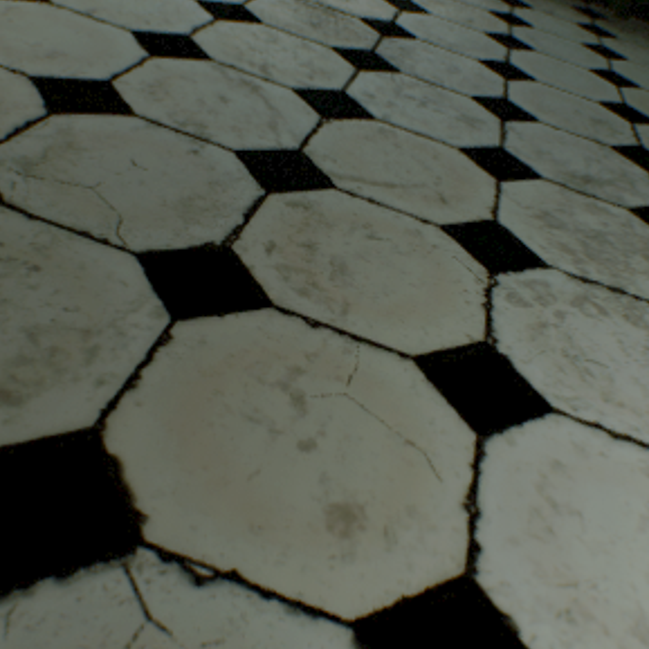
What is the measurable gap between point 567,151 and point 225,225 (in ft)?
3.62

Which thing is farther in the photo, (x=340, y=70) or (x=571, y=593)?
(x=340, y=70)

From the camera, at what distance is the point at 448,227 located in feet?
4.35

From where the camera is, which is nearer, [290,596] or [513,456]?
[290,596]

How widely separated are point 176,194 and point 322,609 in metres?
0.72

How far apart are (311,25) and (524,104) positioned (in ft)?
2.21

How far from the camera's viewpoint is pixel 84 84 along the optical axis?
4.54 ft

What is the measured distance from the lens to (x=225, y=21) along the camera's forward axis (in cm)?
193

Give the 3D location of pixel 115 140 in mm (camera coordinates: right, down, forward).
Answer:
(-367, -326, 1244)

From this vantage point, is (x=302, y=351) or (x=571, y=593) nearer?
(x=571, y=593)

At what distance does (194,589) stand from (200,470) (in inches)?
5.2

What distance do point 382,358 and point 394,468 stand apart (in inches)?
7.5

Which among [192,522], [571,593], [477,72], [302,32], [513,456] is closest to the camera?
[192,522]

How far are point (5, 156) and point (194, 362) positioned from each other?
0.52 m

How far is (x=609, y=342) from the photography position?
117cm

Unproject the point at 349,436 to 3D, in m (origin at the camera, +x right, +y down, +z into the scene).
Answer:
(0.03, 0.13, 0.85)

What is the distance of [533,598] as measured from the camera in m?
0.74

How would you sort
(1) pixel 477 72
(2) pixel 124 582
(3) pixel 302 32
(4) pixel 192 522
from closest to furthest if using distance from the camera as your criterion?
(2) pixel 124 582
(4) pixel 192 522
(3) pixel 302 32
(1) pixel 477 72

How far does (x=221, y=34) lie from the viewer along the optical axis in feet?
6.00

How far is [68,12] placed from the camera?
166cm

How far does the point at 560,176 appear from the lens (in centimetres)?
169

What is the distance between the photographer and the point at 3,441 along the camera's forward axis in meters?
0.71

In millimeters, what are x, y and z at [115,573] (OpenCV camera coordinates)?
(-183, 217, 641)
